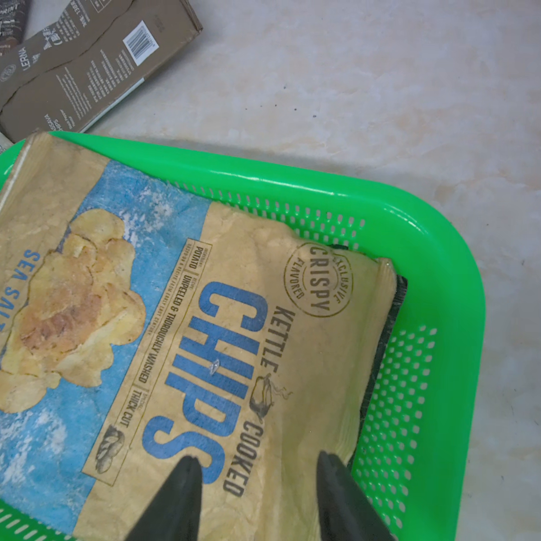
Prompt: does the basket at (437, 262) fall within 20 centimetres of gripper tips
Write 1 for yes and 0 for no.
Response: 1

